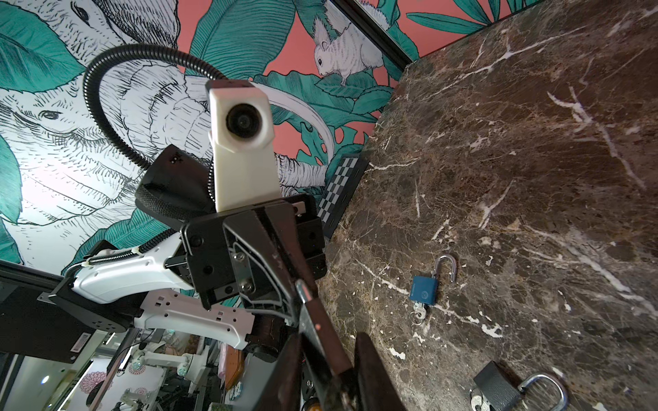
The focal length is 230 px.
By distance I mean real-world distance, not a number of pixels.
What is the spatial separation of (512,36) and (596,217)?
350mm

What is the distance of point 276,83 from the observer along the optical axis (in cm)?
66.3

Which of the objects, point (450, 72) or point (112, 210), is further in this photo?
point (112, 210)

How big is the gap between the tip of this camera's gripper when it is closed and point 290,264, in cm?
4.2

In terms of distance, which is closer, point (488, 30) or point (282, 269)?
point (282, 269)

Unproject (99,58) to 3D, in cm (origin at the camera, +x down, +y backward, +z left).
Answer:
(-7.6, -12.0, 11.8)

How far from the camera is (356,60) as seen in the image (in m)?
0.71

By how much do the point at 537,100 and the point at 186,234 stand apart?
44.7 cm

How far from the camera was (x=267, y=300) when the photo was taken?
5.28 inches

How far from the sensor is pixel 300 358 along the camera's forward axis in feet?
0.27

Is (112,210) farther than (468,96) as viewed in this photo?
Yes

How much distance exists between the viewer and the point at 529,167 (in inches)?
11.44

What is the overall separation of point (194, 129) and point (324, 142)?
0.37 m

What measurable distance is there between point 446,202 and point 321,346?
1.181 ft

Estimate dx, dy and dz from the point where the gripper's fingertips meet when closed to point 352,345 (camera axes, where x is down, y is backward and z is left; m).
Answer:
(0.176, -0.327, -0.049)

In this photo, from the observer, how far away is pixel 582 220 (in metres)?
0.23

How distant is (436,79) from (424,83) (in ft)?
0.14

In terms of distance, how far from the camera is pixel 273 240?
148 millimetres

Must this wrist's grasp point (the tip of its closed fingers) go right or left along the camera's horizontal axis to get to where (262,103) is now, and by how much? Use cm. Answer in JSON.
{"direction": "left", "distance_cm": 3.8}

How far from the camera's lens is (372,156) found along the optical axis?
65.4 centimetres

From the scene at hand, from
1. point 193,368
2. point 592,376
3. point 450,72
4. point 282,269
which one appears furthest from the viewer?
point 193,368

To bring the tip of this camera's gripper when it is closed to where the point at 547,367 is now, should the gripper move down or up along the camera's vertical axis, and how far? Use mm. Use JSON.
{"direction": "down", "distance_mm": 79}

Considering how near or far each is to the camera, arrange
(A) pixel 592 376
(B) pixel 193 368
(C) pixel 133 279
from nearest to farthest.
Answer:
(A) pixel 592 376 < (C) pixel 133 279 < (B) pixel 193 368

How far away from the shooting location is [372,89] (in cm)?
74.9

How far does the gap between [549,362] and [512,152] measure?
9.40 inches

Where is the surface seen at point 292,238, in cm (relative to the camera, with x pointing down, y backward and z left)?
(1.4, -13.7, 2.0)

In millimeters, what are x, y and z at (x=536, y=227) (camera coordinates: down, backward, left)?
(14, -258, -236)
